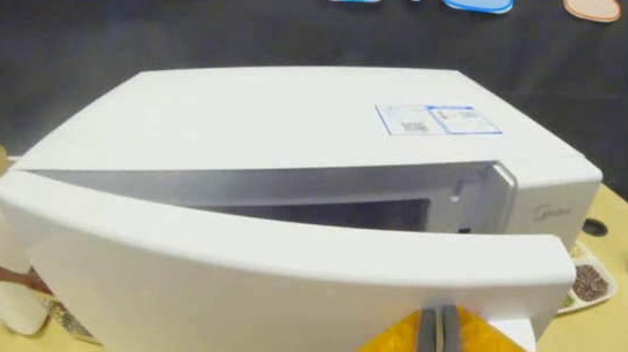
Operator: Work out how far the point at (x=205, y=165) is from the camera's viewpoint. [metres]
Robot: about 0.202m
Operator: Which sits further from the lens, the ajar microwave door at (x=275, y=285) or the point at (x=576, y=250)?
Robot: the point at (x=576, y=250)
Operator: How far into the scene is the point at (x=516, y=158), counting from the camera? [metres]
Robot: about 0.205m
Operator: Measure the point at (x=516, y=158) to the ajar microwave door at (x=275, y=285), straight line. [metres]
Robot: about 0.170m
Operator: Tell me the distance from the viewpoint to the point at (x=473, y=196). [metres]
Robot: about 0.222m
Operator: How far from the camera would you say the point at (x=542, y=186) is? [metres]
Robot: about 0.190m
